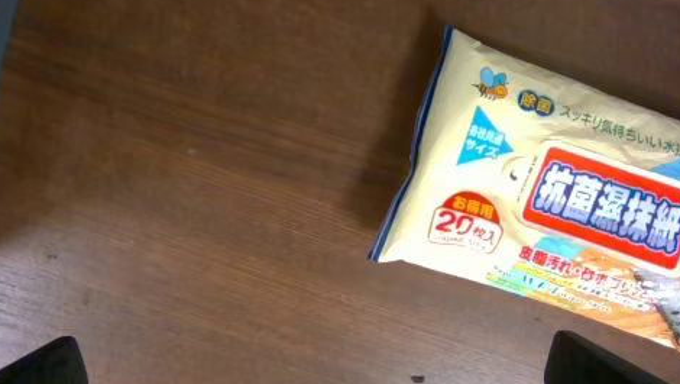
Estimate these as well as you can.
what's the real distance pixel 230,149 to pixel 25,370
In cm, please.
21 centimetres

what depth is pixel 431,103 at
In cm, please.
27 centimetres

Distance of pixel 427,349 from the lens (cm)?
29 centimetres

